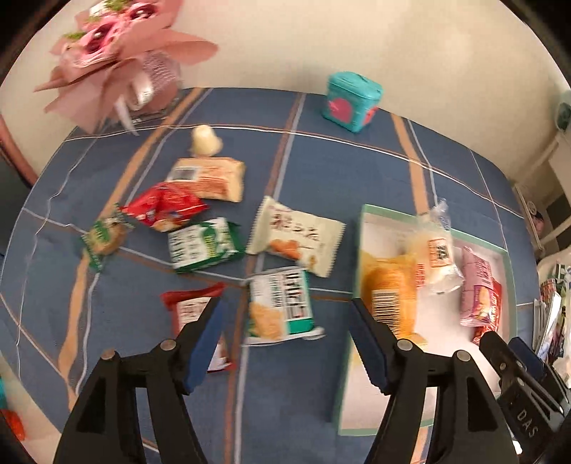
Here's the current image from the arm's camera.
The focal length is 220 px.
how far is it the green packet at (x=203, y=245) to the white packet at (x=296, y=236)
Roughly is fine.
~0.09 m
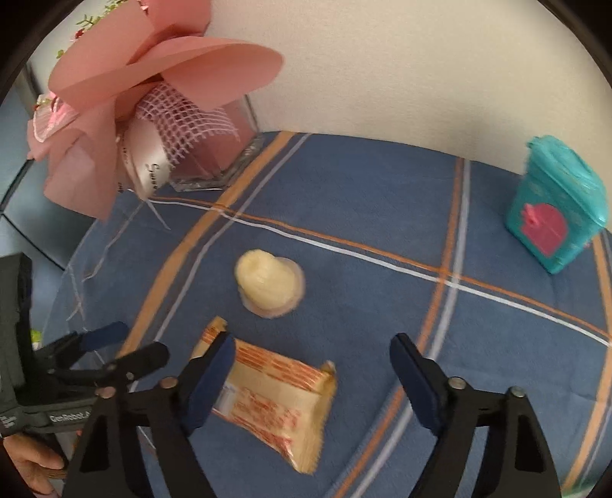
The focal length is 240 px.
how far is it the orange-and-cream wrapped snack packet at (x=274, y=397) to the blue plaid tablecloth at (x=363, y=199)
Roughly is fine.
~0.17 m
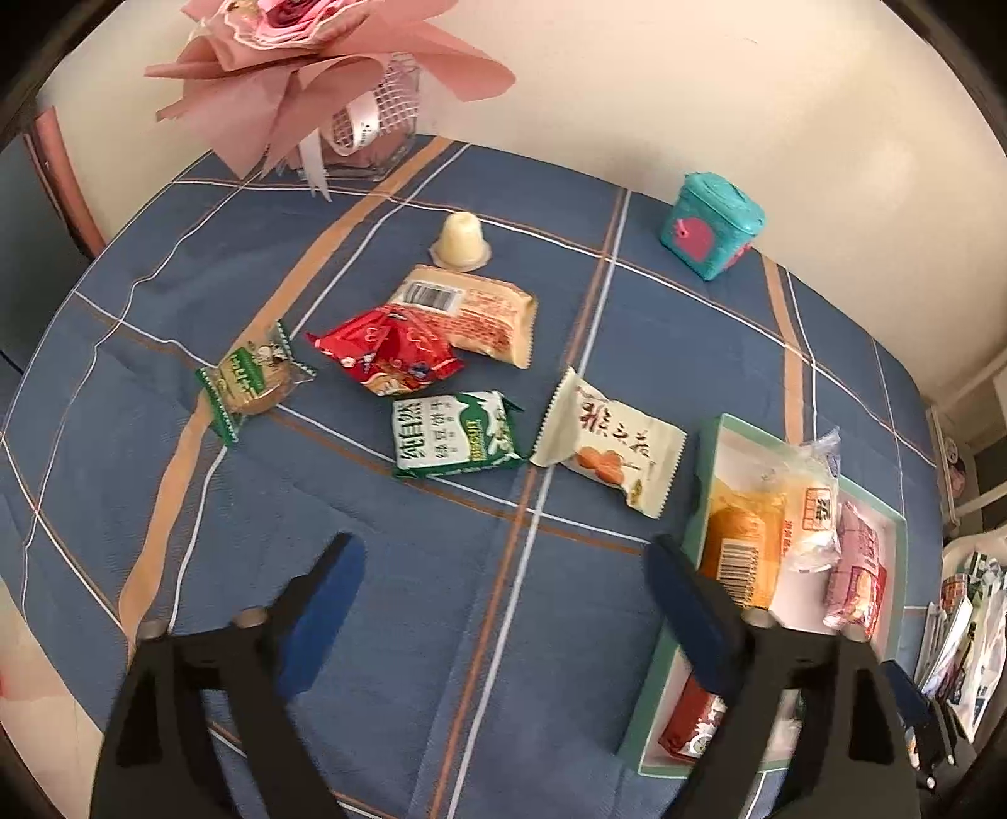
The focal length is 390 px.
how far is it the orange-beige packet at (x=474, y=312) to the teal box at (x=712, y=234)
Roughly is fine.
~0.24 m
